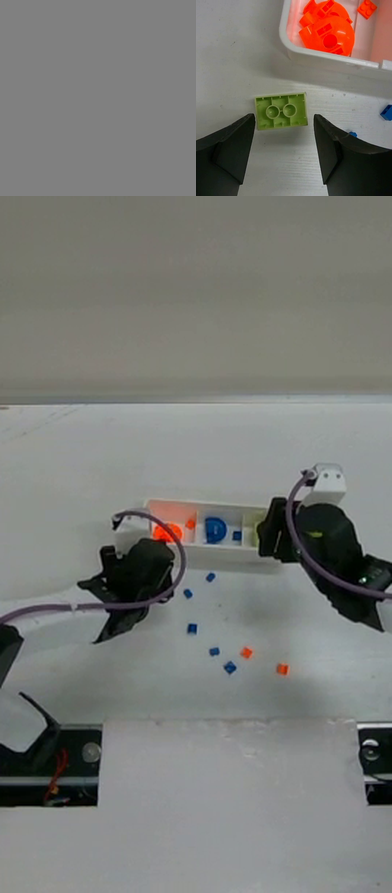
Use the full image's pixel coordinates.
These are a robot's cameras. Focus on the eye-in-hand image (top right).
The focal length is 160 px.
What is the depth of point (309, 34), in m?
0.156
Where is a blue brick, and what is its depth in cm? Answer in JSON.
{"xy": [389, 112], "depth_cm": 17.5}
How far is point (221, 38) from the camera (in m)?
0.166
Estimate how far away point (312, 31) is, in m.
0.153
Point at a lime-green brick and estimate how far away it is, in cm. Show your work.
Pixel: (281, 111)
Opposite edges: (256, 113), (305, 109)
Apparent size = sqrt((305 - 256)**2 + (113 - 109)**2) = 49 px
Physical size ~ 4.6 cm
Depth = focal length * physical size / apparent size = 160 * 4.6 / 49 = 15.0 cm
